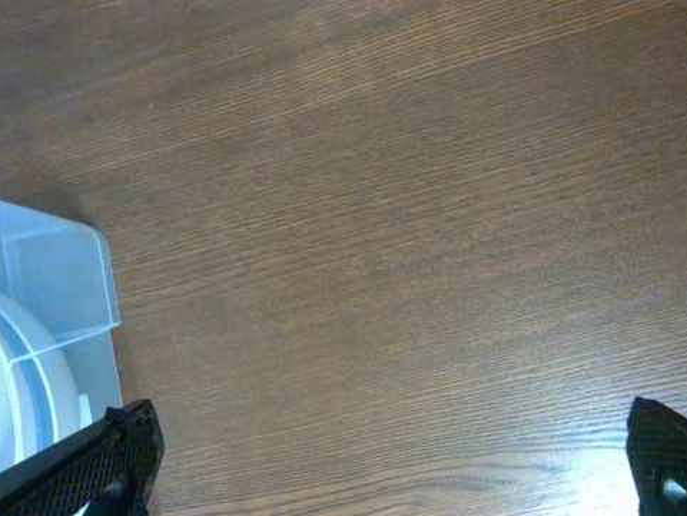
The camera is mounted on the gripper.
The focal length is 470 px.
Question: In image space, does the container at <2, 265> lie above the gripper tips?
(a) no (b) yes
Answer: b

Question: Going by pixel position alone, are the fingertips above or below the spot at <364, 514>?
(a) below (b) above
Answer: b

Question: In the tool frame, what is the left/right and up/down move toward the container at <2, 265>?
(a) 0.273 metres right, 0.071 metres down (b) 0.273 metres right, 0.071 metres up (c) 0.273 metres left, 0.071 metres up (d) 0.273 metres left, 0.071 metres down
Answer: d

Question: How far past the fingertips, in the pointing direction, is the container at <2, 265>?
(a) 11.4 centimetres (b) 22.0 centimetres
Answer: b

